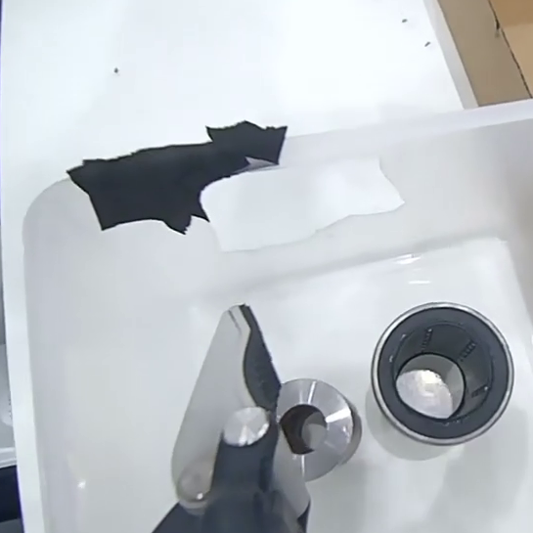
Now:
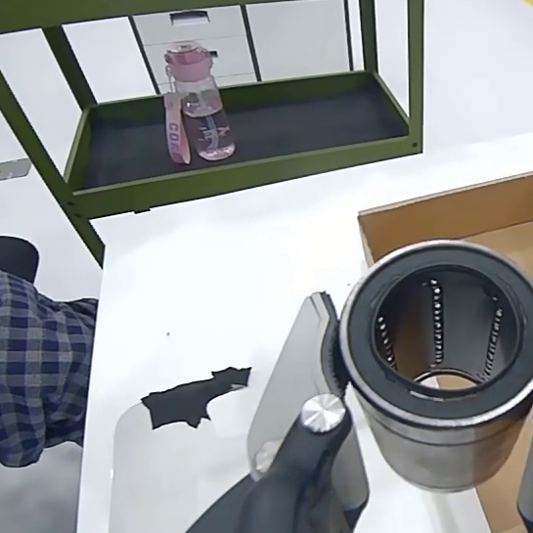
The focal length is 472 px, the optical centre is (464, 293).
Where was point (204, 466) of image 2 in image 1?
[199, 288]
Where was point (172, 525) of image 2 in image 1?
[157, 372]
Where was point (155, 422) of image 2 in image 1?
[105, 220]
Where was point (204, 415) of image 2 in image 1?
[197, 211]
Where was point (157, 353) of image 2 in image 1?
[102, 99]
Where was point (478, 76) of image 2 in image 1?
out of view
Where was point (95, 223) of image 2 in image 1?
out of view
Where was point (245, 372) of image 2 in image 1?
[274, 134]
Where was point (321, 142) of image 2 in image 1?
out of view
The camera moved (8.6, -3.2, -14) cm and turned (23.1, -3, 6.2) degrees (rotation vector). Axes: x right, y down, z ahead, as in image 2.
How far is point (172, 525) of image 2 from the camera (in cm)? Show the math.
Match in image 1: (157, 372)
Lens distortion: too large to triangulate
Depth ≈ 33.0 cm
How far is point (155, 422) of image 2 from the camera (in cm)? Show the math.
Match in image 1: (105, 220)
Lens distortion: too large to triangulate
Depth ≈ 29.7 cm
